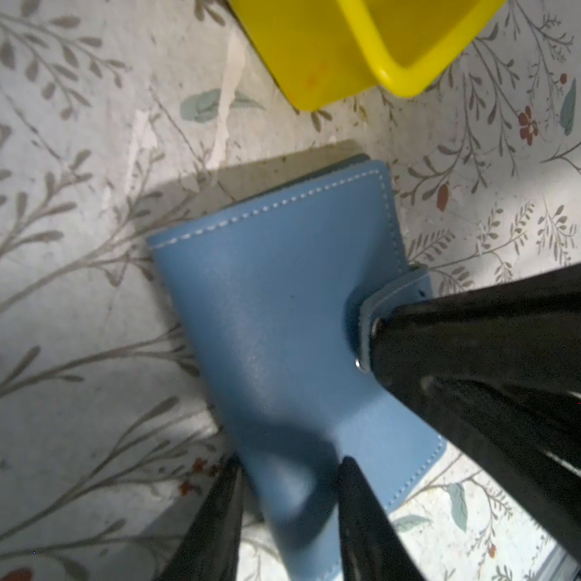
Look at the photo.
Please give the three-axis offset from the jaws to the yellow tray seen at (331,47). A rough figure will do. right by 10 mm, up by 100 mm, forward by 23 mm
